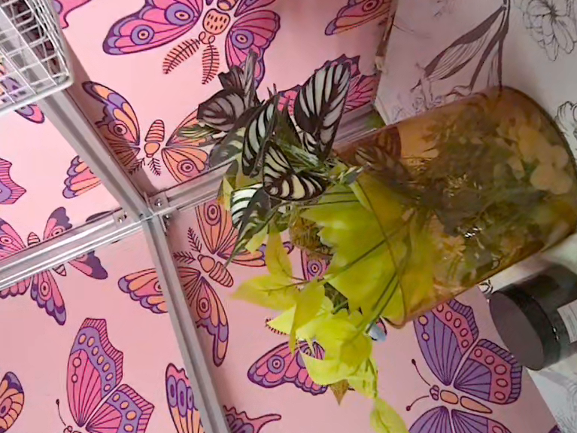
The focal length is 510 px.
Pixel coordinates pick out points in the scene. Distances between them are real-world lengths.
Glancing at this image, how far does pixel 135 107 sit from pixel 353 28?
0.298m

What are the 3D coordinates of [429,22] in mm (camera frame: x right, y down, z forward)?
(145, -190, 540)

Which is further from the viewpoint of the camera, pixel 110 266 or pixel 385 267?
pixel 110 266

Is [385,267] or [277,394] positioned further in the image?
[277,394]

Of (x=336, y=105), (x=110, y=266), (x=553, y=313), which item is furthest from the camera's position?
(x=110, y=266)

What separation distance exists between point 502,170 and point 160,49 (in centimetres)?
36.4

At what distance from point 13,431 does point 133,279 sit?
0.876 feet

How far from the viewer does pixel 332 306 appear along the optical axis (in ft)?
1.330

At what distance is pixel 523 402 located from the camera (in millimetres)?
729

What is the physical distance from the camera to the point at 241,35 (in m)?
0.581

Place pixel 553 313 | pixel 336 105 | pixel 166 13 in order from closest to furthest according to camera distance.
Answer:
pixel 336 105, pixel 553 313, pixel 166 13

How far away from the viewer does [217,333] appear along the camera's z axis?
0.771 metres

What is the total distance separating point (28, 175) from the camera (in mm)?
634

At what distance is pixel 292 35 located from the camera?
2.047 feet

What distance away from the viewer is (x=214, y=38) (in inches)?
22.39

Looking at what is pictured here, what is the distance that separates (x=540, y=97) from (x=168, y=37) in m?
0.363

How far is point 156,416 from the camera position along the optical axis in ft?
2.413

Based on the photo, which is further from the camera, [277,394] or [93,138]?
[277,394]

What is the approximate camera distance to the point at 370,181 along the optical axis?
41.8 cm

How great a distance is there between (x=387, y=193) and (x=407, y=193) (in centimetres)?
1.7

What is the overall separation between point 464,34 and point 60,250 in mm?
646

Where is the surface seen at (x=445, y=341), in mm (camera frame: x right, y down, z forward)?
(218, 163, 758)

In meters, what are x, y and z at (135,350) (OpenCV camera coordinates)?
(-0.237, 0.188, 0.765)
